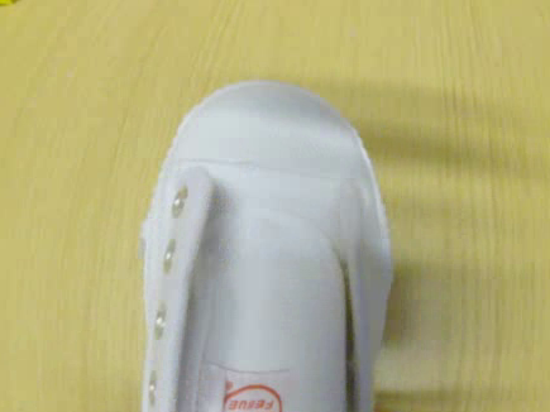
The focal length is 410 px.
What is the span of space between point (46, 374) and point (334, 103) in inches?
8.00

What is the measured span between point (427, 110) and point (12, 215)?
22.4 centimetres

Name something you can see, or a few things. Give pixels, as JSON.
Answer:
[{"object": "white canvas shoe", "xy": [264, 279]}]

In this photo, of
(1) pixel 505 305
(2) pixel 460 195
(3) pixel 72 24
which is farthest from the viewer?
(3) pixel 72 24

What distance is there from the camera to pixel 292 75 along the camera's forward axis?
0.199m

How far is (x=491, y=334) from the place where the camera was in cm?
13.9

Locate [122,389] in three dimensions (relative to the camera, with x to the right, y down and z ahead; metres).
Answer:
(-0.070, 0.087, 0.149)

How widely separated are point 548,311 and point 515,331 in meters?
0.019

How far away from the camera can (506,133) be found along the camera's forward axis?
0.572 ft

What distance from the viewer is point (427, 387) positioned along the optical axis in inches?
5.28

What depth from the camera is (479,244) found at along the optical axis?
15.4 cm

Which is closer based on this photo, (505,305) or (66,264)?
(505,305)

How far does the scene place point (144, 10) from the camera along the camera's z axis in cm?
23.4

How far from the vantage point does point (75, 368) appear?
154mm

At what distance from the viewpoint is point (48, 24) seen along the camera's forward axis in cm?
24.6

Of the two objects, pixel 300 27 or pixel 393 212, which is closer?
pixel 393 212

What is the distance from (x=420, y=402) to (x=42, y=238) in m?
0.192

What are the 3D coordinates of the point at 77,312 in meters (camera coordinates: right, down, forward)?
(-0.092, 0.052, 0.164)
